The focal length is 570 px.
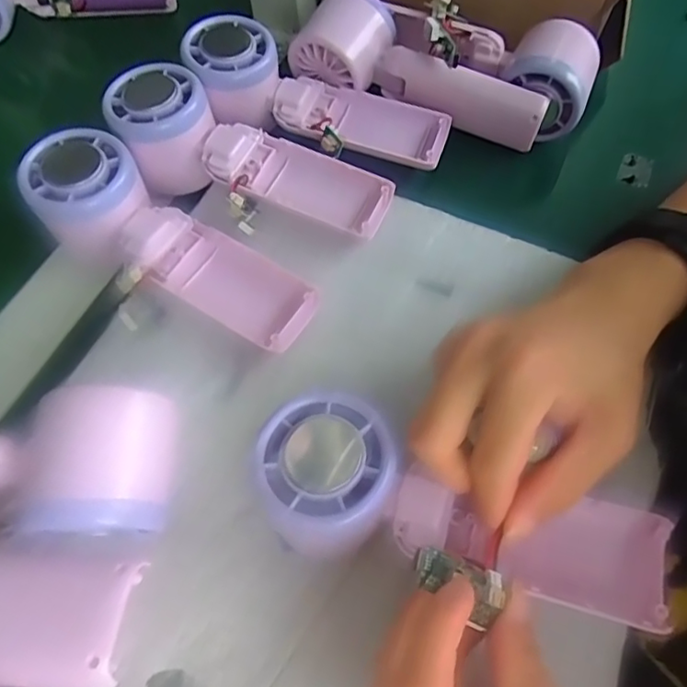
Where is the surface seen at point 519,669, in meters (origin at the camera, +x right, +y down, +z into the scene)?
(0.059, 0.108, 0.193)

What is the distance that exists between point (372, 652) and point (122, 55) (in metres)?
0.47

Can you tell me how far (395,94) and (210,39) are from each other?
4.65 inches

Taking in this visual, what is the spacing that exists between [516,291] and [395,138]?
0.454 ft

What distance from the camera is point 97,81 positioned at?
0.48 metres

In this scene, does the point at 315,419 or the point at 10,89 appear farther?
the point at 10,89

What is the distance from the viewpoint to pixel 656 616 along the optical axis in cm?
21.0

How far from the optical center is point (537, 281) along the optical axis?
0.31 meters

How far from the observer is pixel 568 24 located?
1.128 feet

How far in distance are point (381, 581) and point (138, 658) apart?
103mm

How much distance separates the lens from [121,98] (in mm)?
322

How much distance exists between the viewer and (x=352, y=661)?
0.784 ft

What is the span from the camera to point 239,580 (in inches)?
10.04

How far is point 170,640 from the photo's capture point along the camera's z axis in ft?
0.81

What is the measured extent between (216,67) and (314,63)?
0.208ft

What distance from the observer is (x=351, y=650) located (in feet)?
0.79

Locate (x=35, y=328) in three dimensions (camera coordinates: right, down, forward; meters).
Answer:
(-0.163, -0.008, 0.317)

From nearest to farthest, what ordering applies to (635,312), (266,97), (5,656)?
(5,656) < (635,312) < (266,97)

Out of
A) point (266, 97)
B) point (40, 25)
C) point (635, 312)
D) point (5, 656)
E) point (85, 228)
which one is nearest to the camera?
point (5, 656)

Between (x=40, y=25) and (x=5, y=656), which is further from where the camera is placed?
(x=40, y=25)

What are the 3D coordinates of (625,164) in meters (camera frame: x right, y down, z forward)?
(0.185, -0.117, 0.361)

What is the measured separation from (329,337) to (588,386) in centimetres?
13.1

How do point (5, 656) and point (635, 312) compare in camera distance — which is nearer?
point (5, 656)
